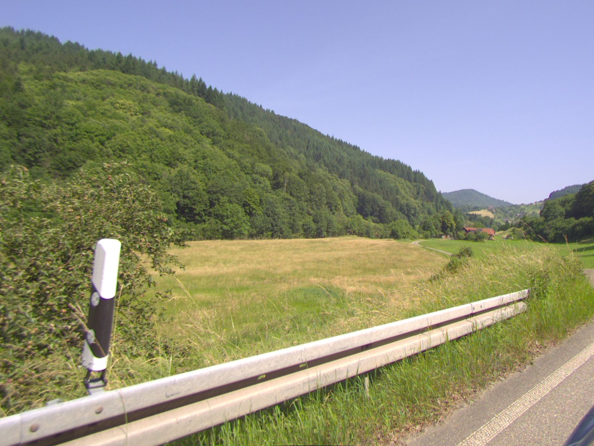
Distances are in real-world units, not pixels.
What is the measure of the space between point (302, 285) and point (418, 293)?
14.2 m

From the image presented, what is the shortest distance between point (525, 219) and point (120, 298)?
1371 inches

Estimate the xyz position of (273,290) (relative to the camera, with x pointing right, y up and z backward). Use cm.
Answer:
(-268, -745, -4275)

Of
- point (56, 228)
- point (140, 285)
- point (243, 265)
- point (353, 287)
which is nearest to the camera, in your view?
point (56, 228)

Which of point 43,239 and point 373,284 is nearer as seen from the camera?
point 43,239

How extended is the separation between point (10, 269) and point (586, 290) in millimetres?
8580

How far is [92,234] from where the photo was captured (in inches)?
204

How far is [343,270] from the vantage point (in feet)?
197

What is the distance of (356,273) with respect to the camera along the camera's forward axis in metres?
60.0

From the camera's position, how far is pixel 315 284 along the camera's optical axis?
4688 cm

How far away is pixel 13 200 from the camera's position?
526cm

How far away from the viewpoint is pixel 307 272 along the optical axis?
2204 inches

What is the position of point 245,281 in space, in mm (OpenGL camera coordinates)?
(-6370, -6994, -46086)

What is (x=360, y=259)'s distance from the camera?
74460 millimetres

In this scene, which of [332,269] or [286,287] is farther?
[332,269]

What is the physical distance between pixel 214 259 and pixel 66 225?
67.8m

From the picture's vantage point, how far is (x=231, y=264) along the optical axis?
208 ft

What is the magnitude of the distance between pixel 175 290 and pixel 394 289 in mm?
25429

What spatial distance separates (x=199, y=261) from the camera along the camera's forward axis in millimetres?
66049

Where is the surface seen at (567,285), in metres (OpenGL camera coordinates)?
(4.70, -1.06, -6.20)

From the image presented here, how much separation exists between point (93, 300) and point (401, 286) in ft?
111

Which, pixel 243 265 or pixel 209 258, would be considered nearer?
pixel 243 265

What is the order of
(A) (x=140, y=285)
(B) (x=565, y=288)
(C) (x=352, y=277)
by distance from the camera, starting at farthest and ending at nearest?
(C) (x=352, y=277)
(A) (x=140, y=285)
(B) (x=565, y=288)
